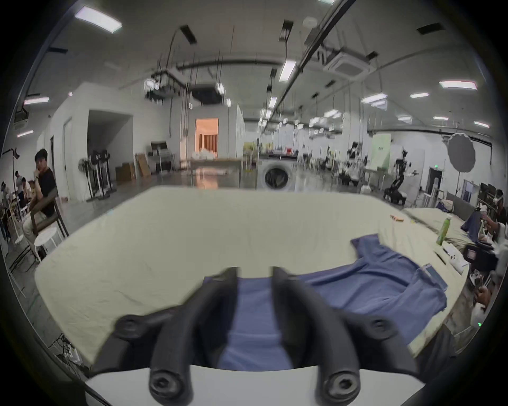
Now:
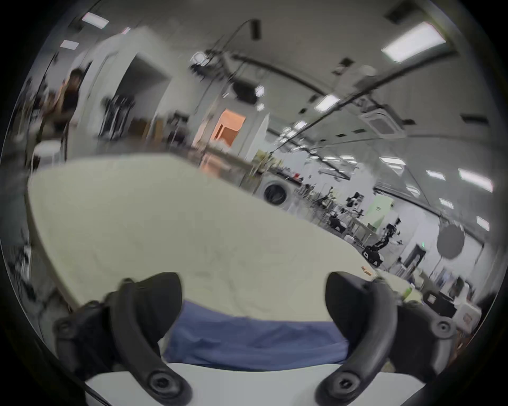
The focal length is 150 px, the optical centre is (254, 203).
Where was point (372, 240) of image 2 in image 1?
[388, 181]
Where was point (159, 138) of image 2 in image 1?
[148, 174]
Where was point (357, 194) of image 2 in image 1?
[355, 144]
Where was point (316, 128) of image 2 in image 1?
[288, 98]
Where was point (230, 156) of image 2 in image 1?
[218, 160]
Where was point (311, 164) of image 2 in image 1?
[300, 134]
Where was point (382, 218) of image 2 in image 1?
[388, 156]
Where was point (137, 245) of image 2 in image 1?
[141, 297]
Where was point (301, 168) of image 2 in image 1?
[292, 142]
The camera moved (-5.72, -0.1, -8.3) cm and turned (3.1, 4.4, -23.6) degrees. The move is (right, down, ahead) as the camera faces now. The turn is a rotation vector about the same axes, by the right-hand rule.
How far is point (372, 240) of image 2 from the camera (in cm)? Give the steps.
In image 1: (388, 181)
Lens distortion: too large to triangulate
Depth by eye: about 415.5 cm
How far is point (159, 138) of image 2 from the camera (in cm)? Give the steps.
In image 1: (148, 174)
Lens distortion: too large to triangulate
Depth by eye: about 454.8 cm
